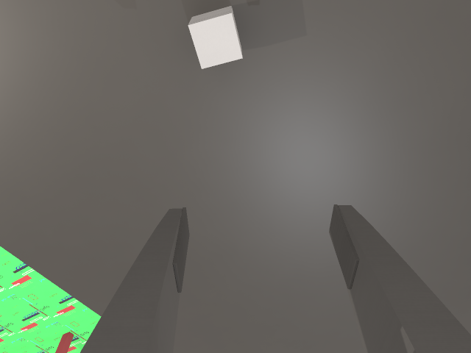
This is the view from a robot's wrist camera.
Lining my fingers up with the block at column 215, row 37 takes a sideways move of 2 centimeters to the left.
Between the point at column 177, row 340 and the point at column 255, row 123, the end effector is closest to the point at column 255, row 123.
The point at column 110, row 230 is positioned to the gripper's left.
